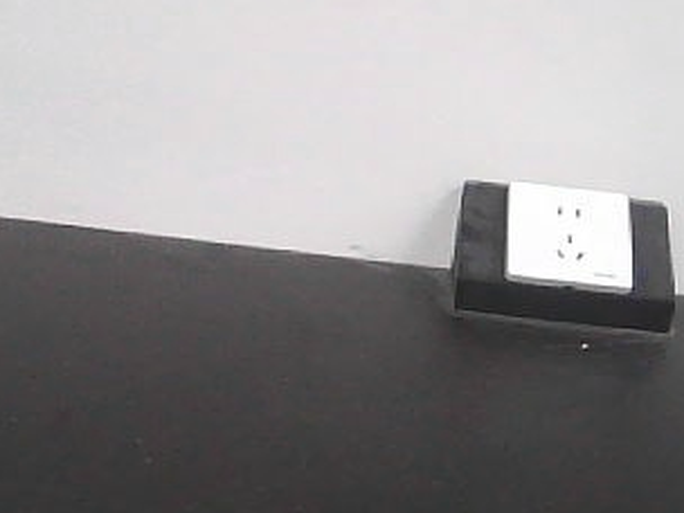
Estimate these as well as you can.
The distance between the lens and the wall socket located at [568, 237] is 0.753 m.
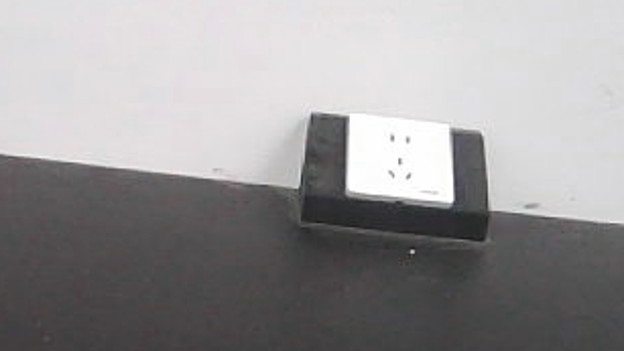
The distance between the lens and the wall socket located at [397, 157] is 0.796 m.
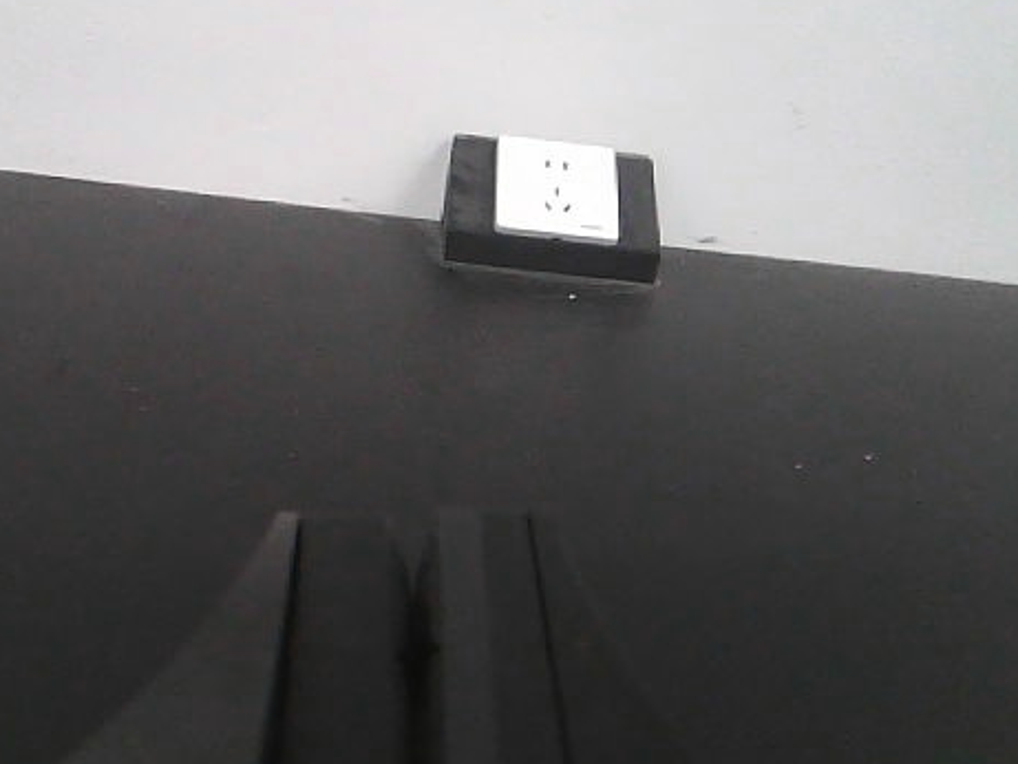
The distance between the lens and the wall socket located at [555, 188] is 0.754 m.
